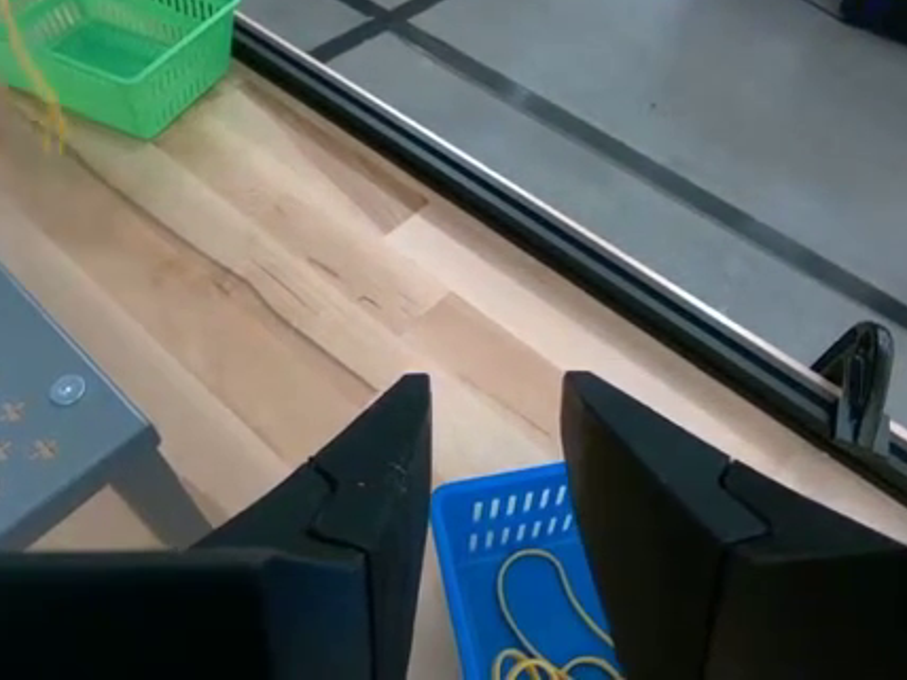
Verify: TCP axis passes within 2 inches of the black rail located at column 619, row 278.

nope

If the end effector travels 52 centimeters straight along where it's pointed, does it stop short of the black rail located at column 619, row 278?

nope

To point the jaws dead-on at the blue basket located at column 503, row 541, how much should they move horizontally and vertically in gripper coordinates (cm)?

1.4 centimeters to the right and 14.8 centimeters down

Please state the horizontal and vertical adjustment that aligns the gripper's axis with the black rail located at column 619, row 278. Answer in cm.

8.7 centimeters to the right and 7.4 centimeters down

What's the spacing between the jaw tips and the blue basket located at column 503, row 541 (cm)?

20.6 centimeters

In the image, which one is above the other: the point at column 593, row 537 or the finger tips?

the finger tips

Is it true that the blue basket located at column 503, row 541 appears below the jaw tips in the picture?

yep

